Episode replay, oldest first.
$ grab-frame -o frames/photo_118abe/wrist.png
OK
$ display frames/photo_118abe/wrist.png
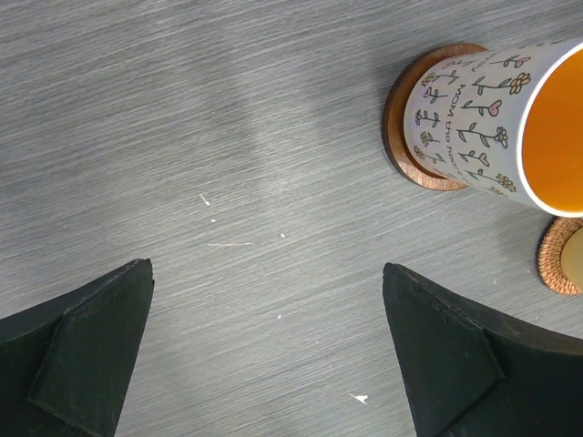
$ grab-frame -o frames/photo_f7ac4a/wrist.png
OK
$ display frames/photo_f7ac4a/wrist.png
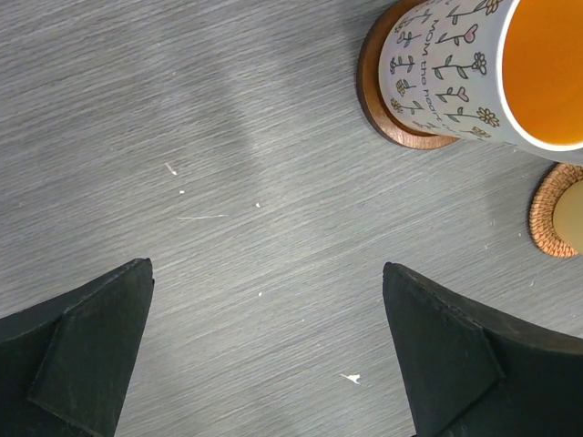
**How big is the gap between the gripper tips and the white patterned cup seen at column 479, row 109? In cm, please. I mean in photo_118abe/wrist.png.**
14.7 cm

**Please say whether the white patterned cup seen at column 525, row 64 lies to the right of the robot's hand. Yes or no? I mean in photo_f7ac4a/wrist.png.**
Yes

